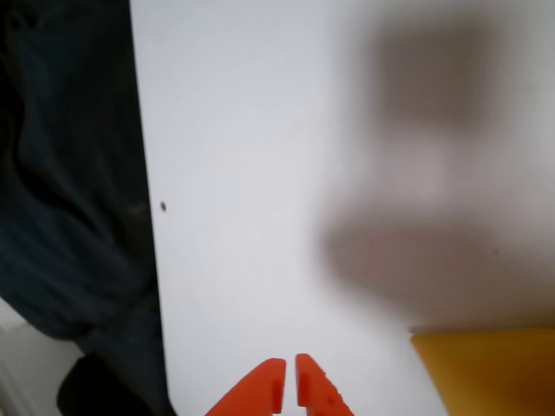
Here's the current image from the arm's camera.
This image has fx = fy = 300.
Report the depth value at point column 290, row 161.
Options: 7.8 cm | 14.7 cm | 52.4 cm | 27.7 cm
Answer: 14.7 cm
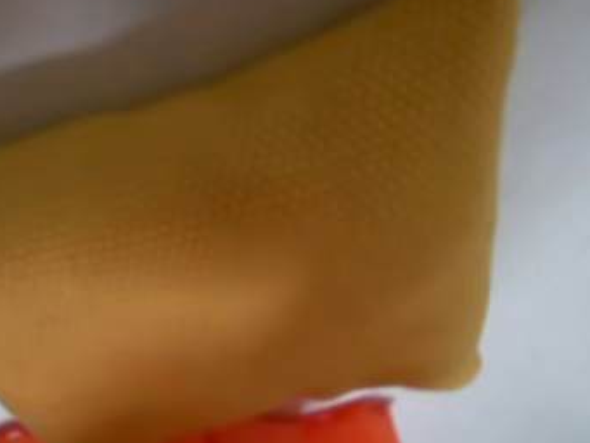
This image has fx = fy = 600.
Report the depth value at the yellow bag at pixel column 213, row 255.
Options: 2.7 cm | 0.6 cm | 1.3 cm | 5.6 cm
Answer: 5.6 cm
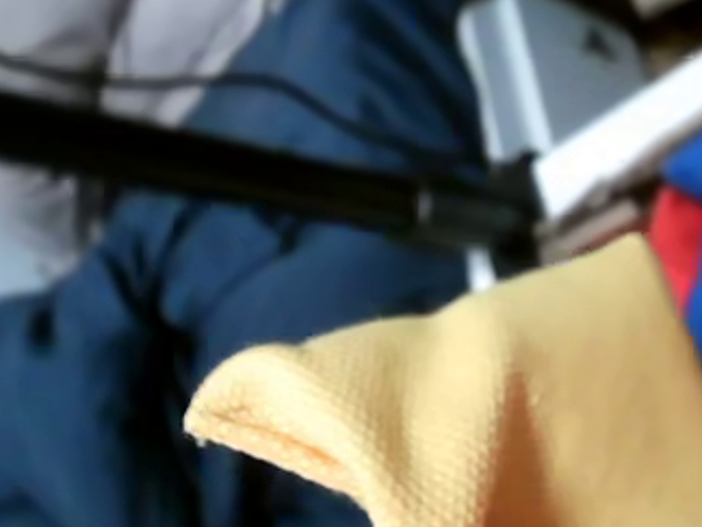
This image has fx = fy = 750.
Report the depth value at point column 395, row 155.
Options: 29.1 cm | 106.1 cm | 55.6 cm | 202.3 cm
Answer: 55.6 cm
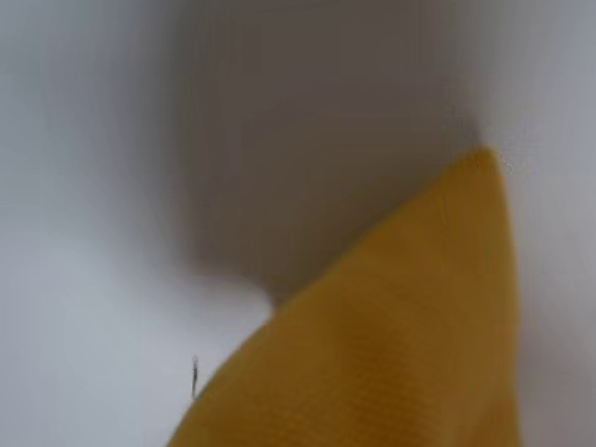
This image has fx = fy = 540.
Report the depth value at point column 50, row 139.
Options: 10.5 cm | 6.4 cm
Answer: 10.5 cm
